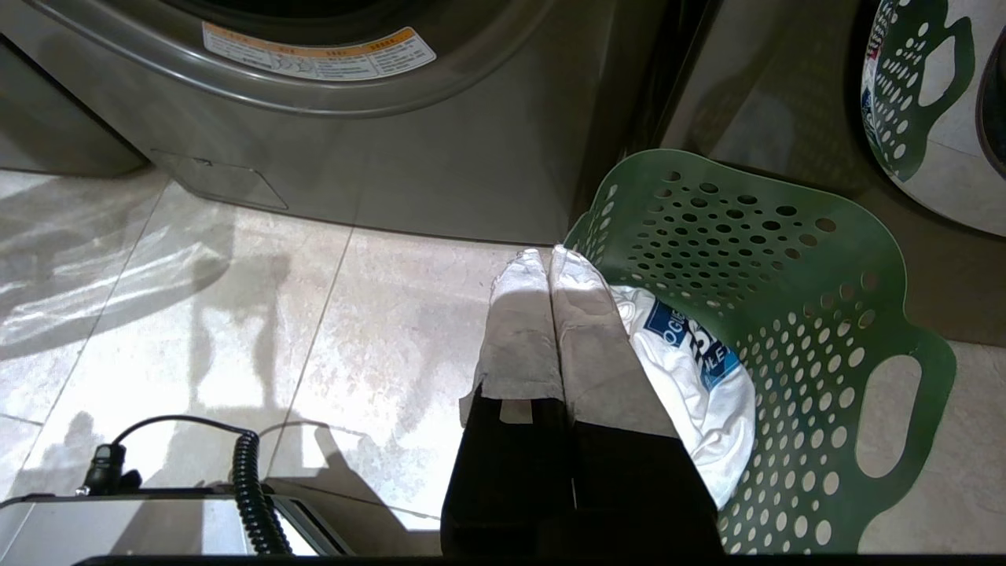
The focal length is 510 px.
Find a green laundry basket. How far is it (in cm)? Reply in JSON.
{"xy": [794, 331], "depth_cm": 58.5}
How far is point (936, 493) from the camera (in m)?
0.66
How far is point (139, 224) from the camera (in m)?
0.83
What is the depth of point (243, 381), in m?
0.73
